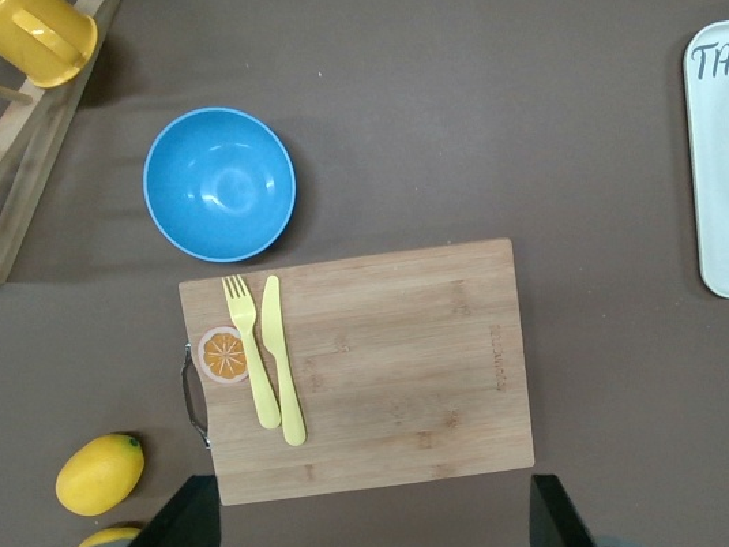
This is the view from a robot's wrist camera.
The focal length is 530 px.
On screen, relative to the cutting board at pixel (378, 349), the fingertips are lower.
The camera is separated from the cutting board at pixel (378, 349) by 0.526 metres.
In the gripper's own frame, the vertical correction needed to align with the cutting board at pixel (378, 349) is 0.032 metres down.
